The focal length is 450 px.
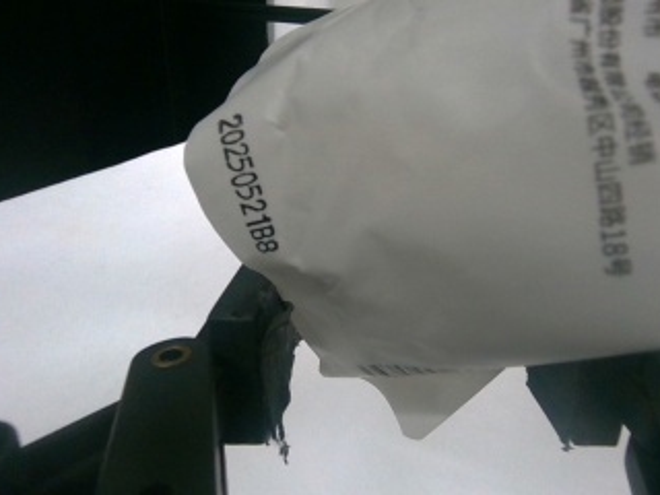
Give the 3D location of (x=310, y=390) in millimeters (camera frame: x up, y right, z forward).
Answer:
(-66, -9, 207)

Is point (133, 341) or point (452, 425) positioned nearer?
point (452, 425)

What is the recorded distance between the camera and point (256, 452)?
17.8cm

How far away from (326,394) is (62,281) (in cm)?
17.8

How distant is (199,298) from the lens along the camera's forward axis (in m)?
0.27

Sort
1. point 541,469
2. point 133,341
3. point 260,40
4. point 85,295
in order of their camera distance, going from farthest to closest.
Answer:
point 260,40 > point 85,295 > point 133,341 > point 541,469

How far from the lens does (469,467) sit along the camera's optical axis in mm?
173

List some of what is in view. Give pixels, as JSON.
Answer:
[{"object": "packet", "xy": [506, 176]}]

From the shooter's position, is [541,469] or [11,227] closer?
[541,469]

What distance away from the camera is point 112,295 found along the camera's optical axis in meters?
0.27

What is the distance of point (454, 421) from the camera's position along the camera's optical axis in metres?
0.19

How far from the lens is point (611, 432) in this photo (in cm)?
7.2

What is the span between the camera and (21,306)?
0.25m

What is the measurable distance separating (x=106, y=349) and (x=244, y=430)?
0.575ft

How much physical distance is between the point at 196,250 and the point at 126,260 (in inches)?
1.71

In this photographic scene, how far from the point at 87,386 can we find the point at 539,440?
0.20 meters

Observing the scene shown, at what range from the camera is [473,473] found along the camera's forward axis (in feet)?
0.56

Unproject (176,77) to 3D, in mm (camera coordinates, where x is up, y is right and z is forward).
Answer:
(501, -449, 1352)
